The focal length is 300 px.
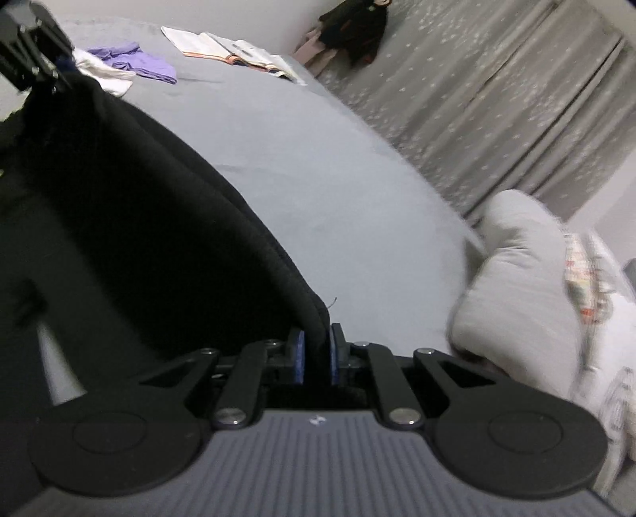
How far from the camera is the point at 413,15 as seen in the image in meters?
1.738

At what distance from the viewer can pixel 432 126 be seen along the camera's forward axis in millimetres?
2016

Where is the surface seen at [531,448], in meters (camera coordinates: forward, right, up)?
(0.039, 0.043, -0.038)

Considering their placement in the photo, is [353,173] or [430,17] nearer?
[353,173]

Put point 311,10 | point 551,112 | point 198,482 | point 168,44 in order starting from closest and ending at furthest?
point 198,482 < point 168,44 < point 551,112 < point 311,10

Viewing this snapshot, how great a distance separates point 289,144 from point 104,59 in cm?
49.0

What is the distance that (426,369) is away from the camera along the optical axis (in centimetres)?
7.5

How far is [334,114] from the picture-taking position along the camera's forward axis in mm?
1095

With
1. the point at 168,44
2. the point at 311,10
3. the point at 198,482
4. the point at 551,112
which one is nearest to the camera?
the point at 198,482

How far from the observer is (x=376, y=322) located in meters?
0.412

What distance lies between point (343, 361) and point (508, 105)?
7.937ft

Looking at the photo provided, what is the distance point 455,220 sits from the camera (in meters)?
1.111

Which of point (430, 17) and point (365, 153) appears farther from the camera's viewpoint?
point (430, 17)

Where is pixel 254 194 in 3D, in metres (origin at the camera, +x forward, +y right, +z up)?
(0.439, -0.101, 0.102)

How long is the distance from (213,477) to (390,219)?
690mm

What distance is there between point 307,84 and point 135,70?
38.90 inches

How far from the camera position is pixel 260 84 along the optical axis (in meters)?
0.849

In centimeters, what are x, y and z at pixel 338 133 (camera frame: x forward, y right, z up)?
(93.4, 6.4, 43.2)

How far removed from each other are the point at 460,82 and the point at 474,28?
1.760 feet

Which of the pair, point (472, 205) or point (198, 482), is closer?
point (198, 482)

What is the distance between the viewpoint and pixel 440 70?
182.1 centimetres

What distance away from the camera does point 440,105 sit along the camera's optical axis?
6.323 ft

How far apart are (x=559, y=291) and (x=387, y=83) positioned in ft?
7.340
